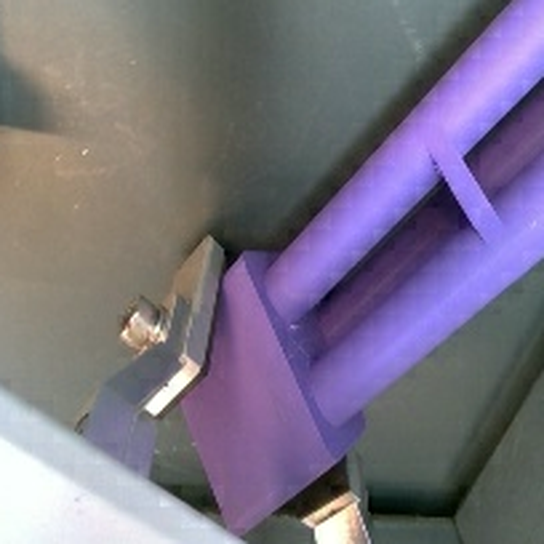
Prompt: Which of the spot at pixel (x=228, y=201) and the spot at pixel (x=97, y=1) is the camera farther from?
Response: spot at pixel (x=228, y=201)

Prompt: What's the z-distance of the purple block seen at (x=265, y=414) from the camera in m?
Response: 0.137

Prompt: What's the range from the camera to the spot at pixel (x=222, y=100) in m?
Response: 0.121

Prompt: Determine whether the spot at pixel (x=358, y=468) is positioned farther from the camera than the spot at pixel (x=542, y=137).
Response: Yes

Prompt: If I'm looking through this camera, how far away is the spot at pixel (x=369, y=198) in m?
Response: 0.122

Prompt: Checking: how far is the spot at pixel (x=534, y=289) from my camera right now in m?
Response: 0.159

